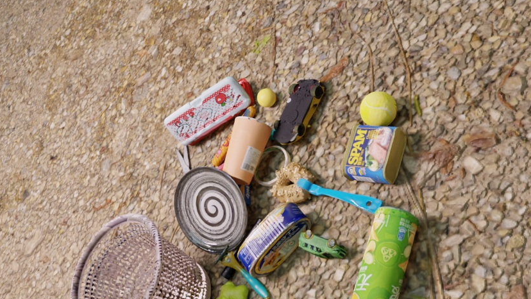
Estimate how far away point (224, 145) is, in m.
1.266
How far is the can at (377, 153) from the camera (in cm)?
102.3
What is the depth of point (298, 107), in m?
1.161
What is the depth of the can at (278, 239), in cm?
106.0
